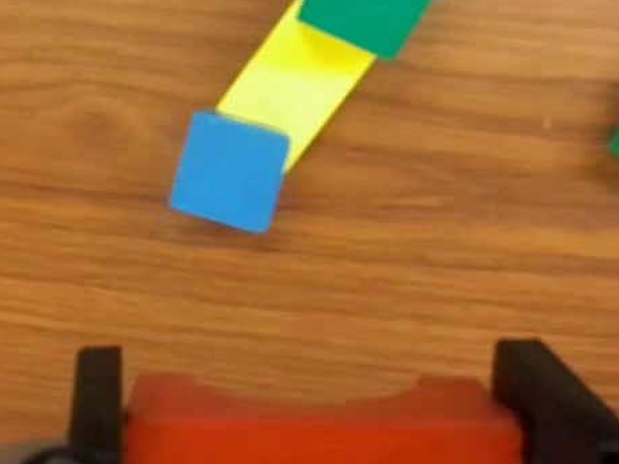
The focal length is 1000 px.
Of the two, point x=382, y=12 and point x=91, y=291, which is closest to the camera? point x=382, y=12
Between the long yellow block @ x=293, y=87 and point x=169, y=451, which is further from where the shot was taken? the long yellow block @ x=293, y=87
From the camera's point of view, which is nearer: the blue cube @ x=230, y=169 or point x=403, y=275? the blue cube @ x=230, y=169
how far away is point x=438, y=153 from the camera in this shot 13.2 inches
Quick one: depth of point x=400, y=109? 13.1 inches
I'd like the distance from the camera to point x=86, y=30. 12.7 inches
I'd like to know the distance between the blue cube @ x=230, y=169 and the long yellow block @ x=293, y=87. 1.7 inches
